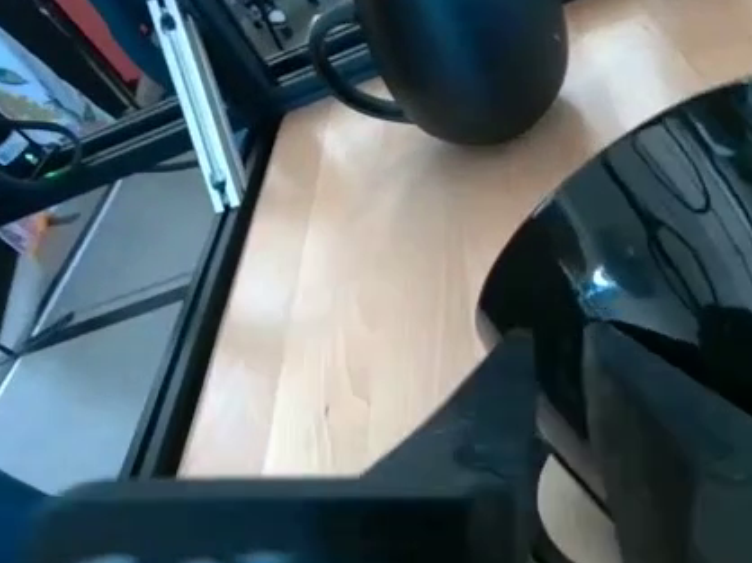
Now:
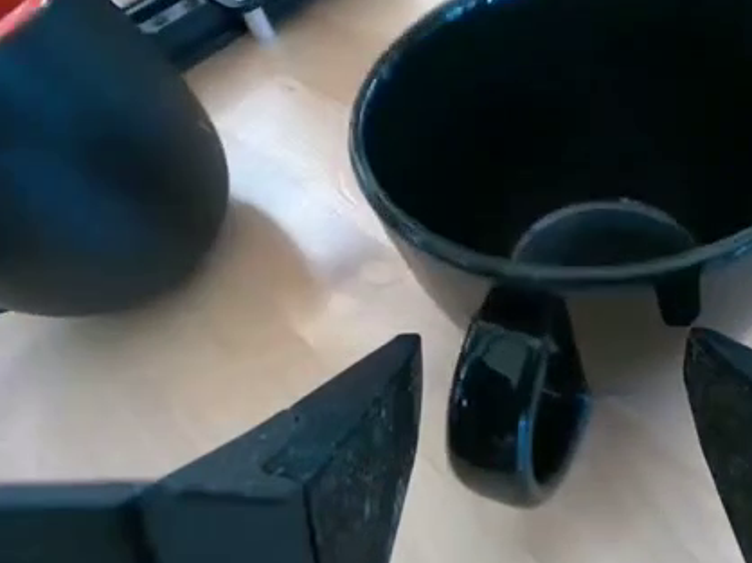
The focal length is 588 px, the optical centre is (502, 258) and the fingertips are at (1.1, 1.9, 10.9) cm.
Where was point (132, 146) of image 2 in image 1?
[503, 39]
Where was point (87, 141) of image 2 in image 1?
[478, 28]
